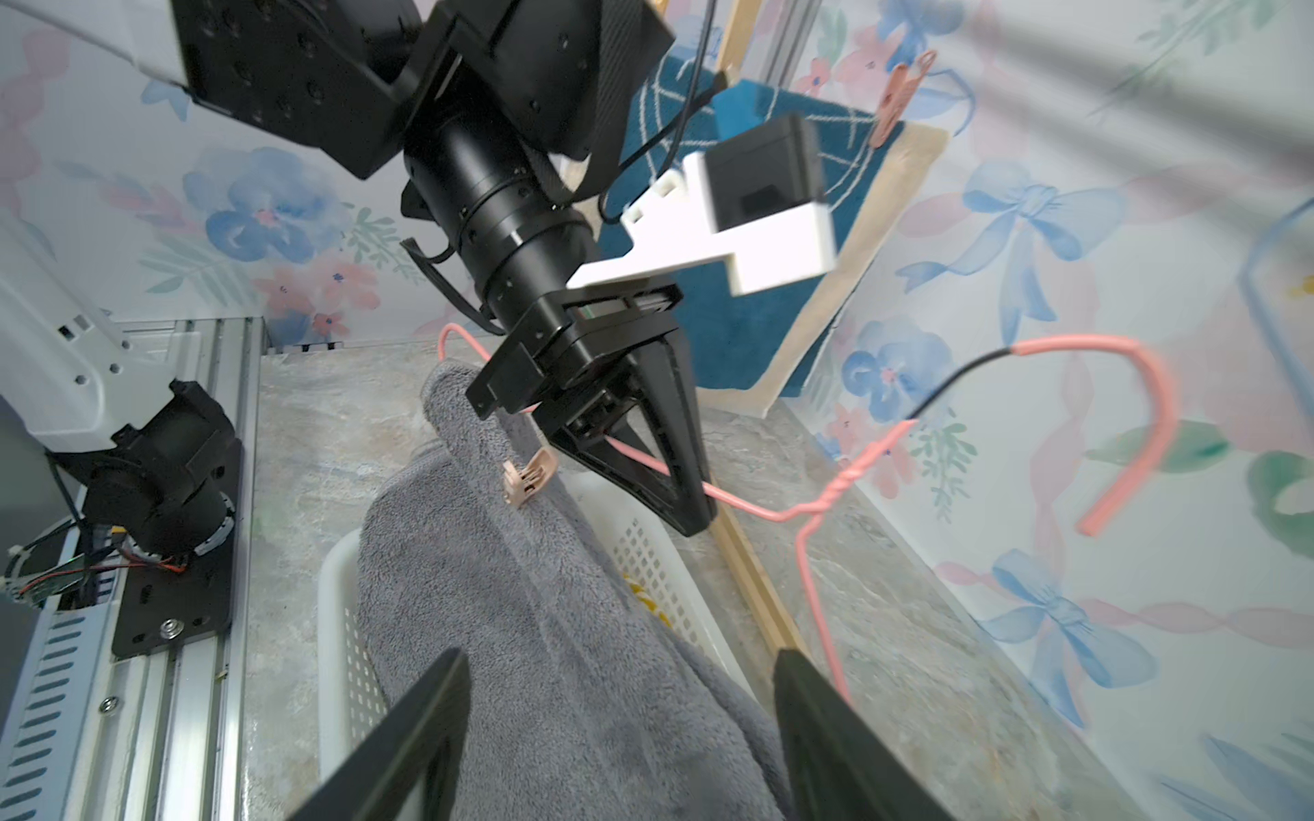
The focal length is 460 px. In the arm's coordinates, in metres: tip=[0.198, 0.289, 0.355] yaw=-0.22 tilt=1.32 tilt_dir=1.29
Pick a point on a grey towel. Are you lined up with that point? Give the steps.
Grey towel: at (613, 728)
Going straight down, the gripper lands: below the picture
Error right in the picture ≈ 0.040 m
Error up in the picture ≈ 0.048 m
Picture right, in the arm's axes = (cos(yaw), sin(yaw)) = (cos(-0.22), sin(-0.22)) = (0.976, -0.218)
Picture up, in the arm's axes = (-sin(yaw), cos(yaw)) = (0.218, 0.976)
Move = error right · picture right + error up · picture up = 0.040 · (0.976, -0.218) + 0.048 · (0.218, 0.976) = (0.050, 0.038) m
Target = tip + move = (0.198, 0.289) + (0.050, 0.038) = (0.248, 0.327) m
Length of the move = √(0.050² + 0.038²) = 0.063 m
Lined up (within 0.02 m)? 0.063 ≥ 0.02, so no
